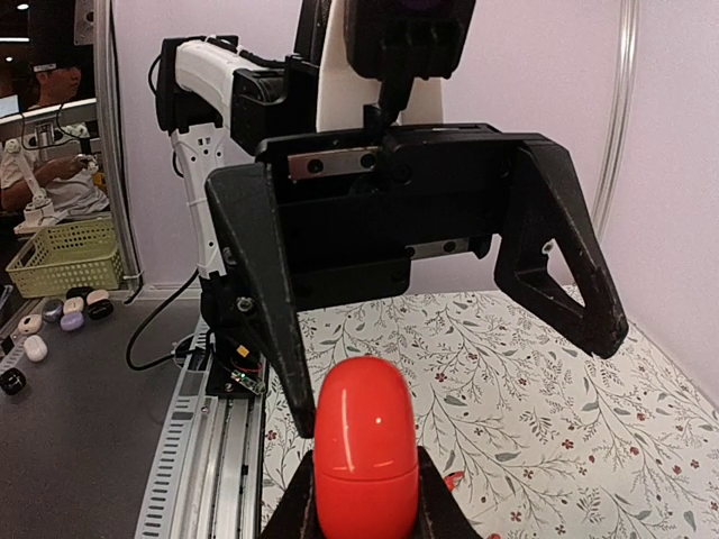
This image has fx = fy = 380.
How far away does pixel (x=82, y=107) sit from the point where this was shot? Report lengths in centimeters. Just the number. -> 59.8
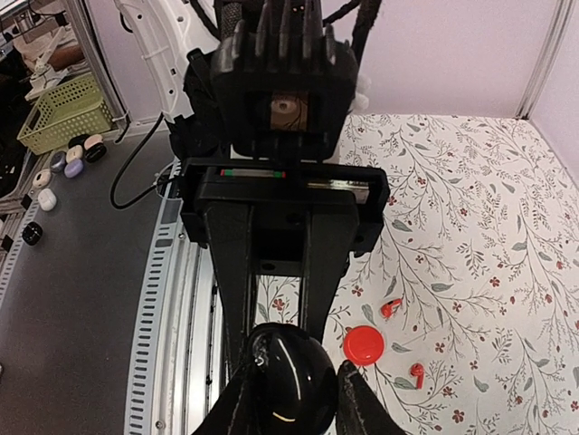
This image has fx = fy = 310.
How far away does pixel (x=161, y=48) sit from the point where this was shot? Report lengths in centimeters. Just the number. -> 31.6
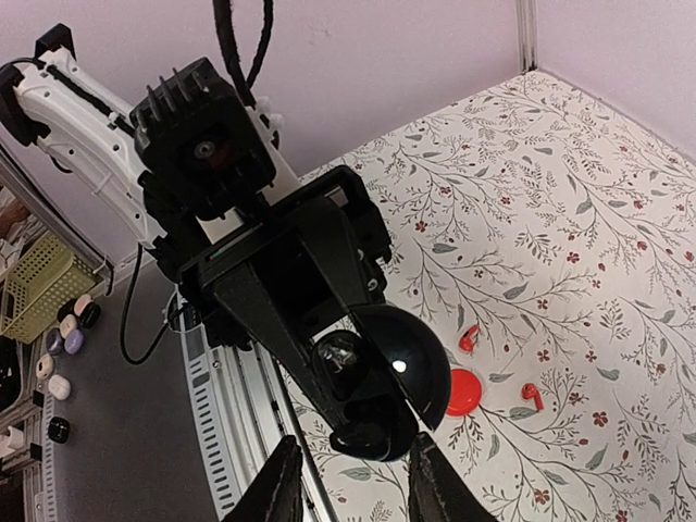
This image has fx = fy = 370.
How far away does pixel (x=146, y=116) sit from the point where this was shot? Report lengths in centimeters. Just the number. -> 9.3
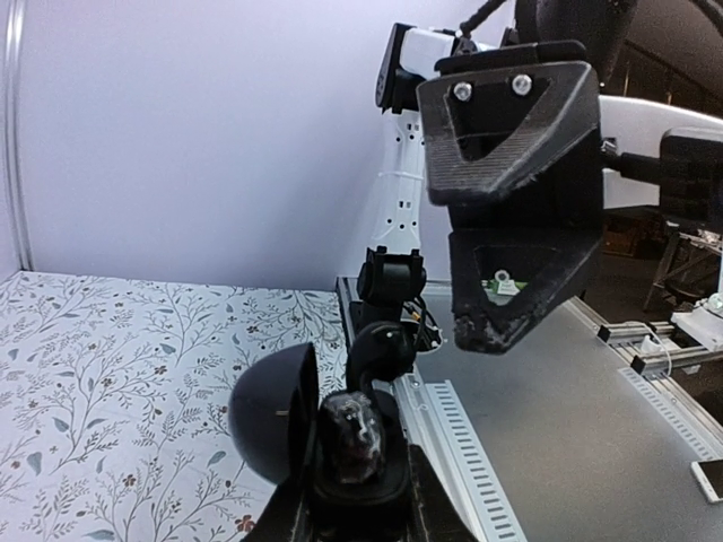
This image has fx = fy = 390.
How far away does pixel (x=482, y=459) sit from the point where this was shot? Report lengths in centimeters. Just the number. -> 37.7
